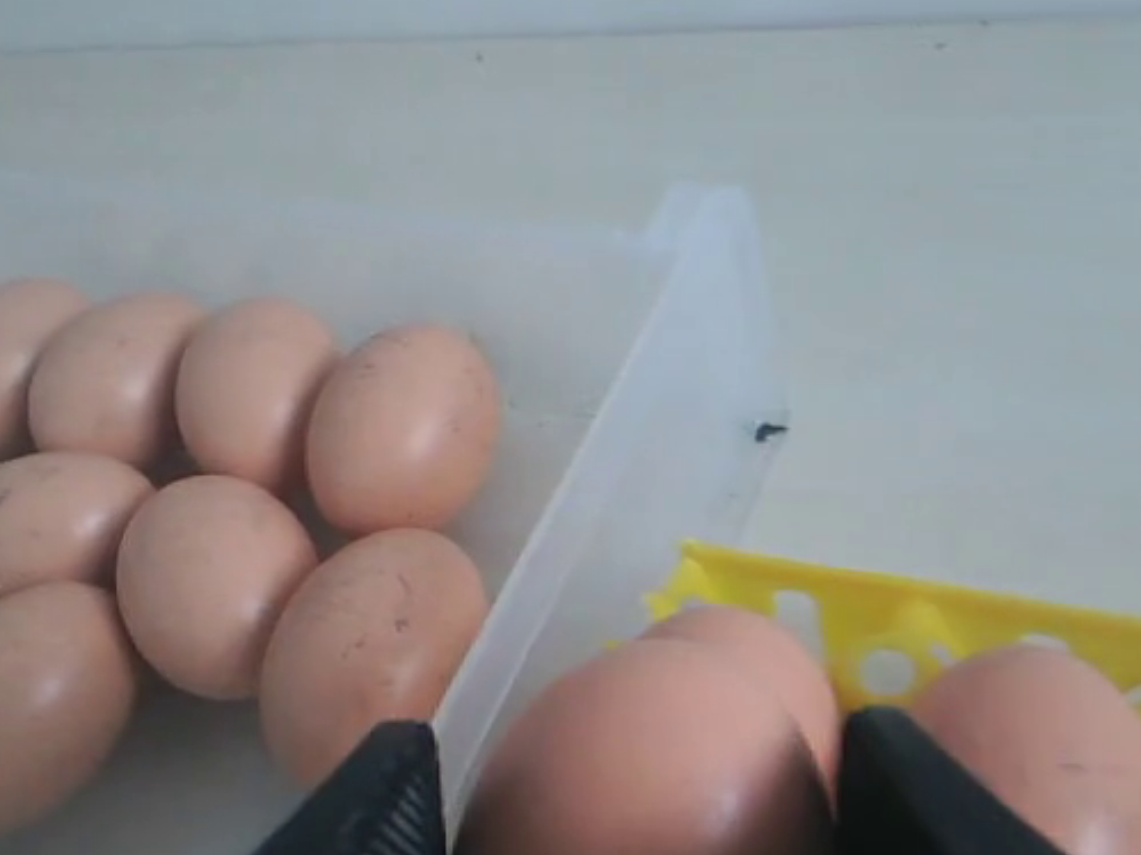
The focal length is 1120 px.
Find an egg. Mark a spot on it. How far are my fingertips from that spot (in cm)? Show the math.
Where the fingertips would meet: pixel (637, 802), depth ≈ 12.0 cm
Egg: pixel (218, 554), depth ≈ 23.7 cm
Ahead = object depth - fingertip depth = 23.7 - 12.0 = 11.7 cm
Right of the fingertips ≈ -8.6 cm
Down from the fingertips ≈ -1.9 cm
Total distance = sqrt(ahead^2 + right^2 + down^2) = sqrt(11.7^2 + (-8.6)^2 + (-1.9)^2) = 14.6 cm
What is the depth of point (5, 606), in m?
0.24
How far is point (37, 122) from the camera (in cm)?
46.6
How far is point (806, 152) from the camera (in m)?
0.35
